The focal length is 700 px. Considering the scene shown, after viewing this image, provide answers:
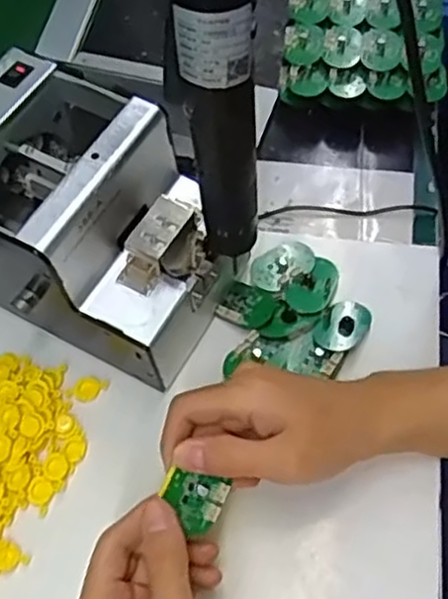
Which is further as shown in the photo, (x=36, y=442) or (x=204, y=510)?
(x=36, y=442)

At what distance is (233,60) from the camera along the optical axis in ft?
1.05

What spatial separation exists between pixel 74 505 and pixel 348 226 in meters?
0.29

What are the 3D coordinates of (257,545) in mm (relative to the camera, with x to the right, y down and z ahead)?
(21, 151, 441)

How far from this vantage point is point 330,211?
1.827ft

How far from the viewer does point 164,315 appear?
0.44 m

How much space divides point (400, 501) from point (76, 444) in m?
0.22

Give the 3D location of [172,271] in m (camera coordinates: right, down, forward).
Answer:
(-0.032, -0.018, 0.446)

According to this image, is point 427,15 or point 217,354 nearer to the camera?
point 217,354

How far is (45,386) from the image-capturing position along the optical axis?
496 millimetres

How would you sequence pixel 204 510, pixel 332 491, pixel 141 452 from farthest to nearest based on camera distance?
1. pixel 141 452
2. pixel 332 491
3. pixel 204 510

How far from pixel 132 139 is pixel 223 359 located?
17.5 cm

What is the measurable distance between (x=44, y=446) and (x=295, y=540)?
0.575 feet

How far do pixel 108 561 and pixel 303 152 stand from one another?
35.9 cm

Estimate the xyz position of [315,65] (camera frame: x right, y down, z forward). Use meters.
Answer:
(0.079, -0.201, 0.587)

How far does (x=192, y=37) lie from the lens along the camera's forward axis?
0.31 meters

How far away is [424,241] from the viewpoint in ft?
1.81

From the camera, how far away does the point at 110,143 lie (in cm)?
42.4

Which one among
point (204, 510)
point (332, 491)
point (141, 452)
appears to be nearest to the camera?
point (204, 510)

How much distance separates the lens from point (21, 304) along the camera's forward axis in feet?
1.49

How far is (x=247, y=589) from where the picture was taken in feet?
1.41

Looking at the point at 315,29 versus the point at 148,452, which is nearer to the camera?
the point at 148,452

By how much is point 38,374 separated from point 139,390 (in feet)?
0.23
